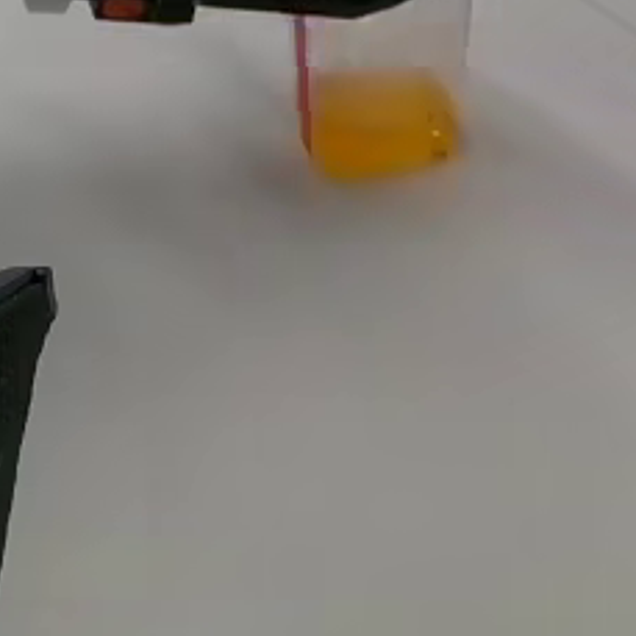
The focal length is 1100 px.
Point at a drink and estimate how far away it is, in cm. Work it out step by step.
Position in the image: (370, 123)
Opposite edges: (304, 124), (456, 124)
Size in pixels = 456 − 304 = 152 px
True size ≈ 5.6 cm
Depth = focal length × true size ÷ size in pixels = 1100 × 5.6 ÷ 152 = 40.5 cm
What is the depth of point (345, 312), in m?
0.336
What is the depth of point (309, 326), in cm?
33.1
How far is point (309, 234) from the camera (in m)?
0.365
